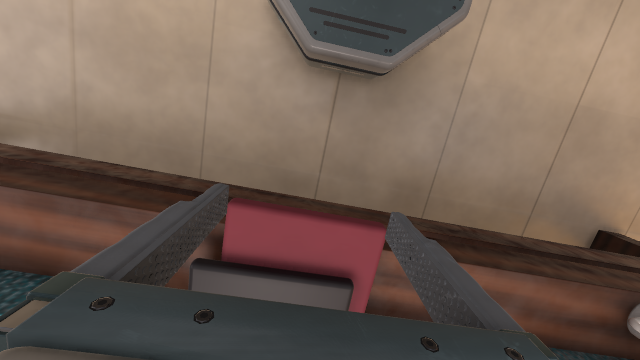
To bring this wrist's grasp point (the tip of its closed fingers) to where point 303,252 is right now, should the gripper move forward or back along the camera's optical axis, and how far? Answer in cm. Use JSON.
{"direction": "forward", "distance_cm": 14.7}

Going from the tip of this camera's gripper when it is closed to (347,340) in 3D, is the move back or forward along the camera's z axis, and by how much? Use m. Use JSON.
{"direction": "back", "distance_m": 0.142}

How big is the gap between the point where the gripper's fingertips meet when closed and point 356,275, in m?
0.202

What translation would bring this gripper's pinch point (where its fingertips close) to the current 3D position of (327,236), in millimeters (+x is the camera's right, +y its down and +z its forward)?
(18, 50, 142)

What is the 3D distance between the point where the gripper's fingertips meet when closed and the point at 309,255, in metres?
0.168

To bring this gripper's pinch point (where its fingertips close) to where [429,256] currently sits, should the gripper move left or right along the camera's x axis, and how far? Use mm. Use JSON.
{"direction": "right", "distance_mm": 69}

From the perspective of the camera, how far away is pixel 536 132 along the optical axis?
3.247ft

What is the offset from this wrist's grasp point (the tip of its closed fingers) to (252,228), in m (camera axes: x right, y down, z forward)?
(-0.081, 0.038, 0.136)

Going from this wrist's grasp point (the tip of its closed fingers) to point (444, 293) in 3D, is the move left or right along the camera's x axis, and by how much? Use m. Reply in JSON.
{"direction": "right", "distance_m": 0.067}

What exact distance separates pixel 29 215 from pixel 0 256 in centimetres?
8.5

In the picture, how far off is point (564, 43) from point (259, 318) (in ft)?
4.350

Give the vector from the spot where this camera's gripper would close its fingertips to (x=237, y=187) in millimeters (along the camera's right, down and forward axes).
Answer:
(-151, -11, 292)

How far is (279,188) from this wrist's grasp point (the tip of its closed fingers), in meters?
0.822

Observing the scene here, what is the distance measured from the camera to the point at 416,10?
0.640 m

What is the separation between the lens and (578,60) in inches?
36.54

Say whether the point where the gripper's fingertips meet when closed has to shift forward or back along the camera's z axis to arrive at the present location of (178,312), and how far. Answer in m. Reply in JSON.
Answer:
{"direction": "back", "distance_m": 0.143}

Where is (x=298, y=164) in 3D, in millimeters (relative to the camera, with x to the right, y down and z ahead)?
(-83, -60, 992)

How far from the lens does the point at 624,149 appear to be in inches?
40.06

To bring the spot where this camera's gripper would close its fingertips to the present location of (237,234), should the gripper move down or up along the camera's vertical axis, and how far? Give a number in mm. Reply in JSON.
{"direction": "down", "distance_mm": 47}

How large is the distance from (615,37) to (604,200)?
62.4 cm
